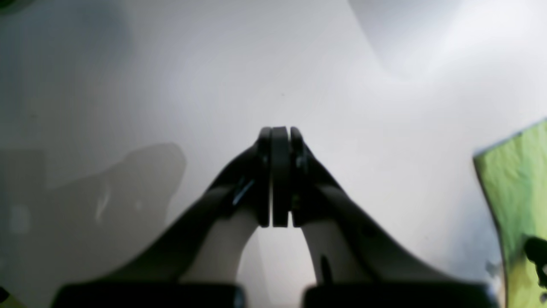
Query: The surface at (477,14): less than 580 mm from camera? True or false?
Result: True
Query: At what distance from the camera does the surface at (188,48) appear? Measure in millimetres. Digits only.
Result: 210
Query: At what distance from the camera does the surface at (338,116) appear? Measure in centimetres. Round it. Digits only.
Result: 25
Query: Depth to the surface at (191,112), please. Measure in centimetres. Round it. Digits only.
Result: 21
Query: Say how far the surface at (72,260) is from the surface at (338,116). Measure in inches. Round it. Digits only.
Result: 10
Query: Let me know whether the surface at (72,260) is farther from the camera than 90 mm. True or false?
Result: True
